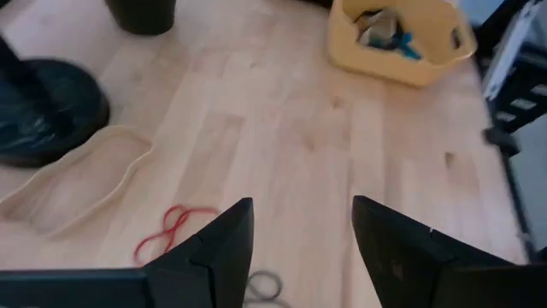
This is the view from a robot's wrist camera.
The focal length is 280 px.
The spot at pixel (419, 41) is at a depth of 48cm.
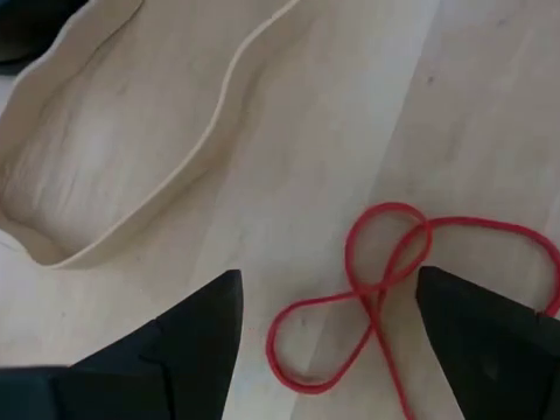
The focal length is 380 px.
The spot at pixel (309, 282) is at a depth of 12cm.
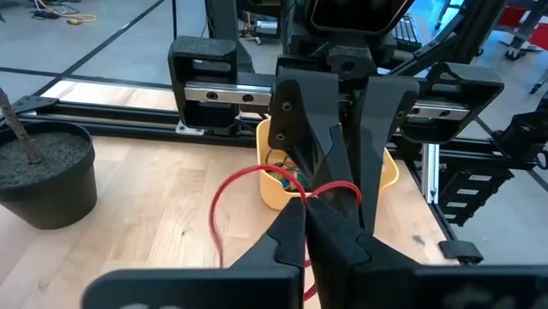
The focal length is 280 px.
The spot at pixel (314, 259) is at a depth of 9cm.
